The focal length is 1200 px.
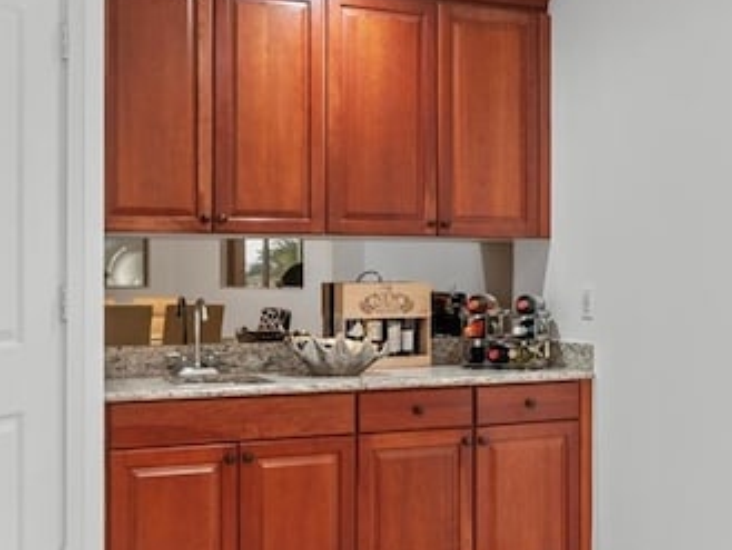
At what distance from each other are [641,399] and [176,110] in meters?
1.87

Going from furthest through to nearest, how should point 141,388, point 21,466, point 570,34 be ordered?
point 570,34 → point 141,388 → point 21,466

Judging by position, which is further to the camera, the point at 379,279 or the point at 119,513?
the point at 379,279

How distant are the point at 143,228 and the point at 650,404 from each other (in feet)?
5.97

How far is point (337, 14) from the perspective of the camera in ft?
14.4

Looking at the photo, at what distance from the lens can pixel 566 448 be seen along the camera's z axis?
4.40 metres

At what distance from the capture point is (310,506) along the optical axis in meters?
4.01

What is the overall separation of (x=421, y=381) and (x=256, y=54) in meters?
1.28

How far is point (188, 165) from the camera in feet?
13.7

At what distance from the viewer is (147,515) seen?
12.4ft

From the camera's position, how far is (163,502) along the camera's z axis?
3.80 m

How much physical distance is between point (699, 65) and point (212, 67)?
164 cm

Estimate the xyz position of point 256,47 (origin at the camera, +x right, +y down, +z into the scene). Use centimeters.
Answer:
(-38, -79, 427)

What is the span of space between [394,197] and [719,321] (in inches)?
52.5

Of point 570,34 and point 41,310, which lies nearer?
point 41,310

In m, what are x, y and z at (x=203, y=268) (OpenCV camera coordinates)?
(-0.58, -0.02, 4.38)

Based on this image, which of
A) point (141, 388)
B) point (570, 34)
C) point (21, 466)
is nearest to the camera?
point (21, 466)

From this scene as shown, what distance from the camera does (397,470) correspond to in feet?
13.6

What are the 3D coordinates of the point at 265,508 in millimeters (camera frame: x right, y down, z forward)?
(-323, 761, 3948)

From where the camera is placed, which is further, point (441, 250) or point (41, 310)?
point (441, 250)

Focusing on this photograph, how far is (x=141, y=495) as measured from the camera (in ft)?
12.4

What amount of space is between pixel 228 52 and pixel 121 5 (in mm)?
383

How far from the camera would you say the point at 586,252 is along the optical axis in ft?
14.6
